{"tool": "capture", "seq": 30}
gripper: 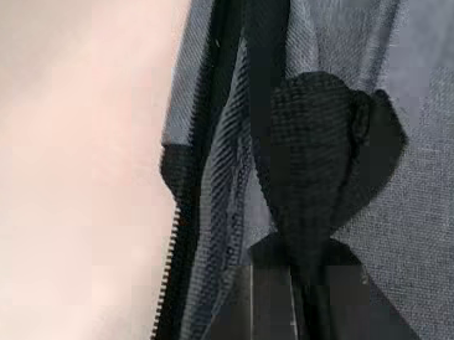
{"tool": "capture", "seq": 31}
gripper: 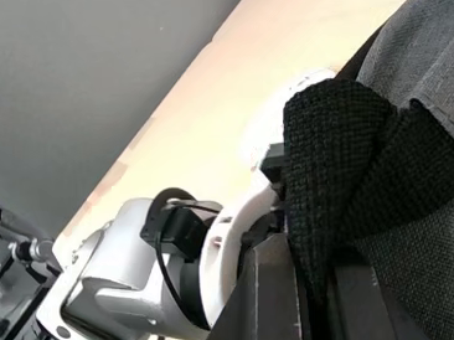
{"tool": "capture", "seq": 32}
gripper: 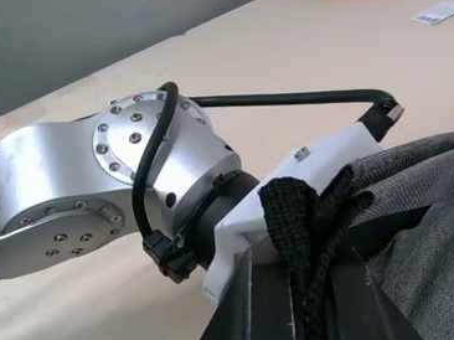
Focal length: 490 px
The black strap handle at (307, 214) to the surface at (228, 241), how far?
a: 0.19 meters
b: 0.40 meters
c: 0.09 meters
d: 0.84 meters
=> c
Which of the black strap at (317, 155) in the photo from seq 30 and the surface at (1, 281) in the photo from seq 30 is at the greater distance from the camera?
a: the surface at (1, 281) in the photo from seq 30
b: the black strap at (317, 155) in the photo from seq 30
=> a
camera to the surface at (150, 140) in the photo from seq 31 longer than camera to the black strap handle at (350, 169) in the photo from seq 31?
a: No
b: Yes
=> b
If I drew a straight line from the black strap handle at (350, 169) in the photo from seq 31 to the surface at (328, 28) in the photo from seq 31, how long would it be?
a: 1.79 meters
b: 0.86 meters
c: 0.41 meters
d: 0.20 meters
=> c
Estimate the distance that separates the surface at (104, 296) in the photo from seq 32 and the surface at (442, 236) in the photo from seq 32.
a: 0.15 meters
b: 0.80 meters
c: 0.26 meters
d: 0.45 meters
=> c
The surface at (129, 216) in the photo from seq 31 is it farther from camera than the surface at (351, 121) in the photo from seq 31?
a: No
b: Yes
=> b
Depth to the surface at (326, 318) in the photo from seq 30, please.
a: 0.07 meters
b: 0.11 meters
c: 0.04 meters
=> a
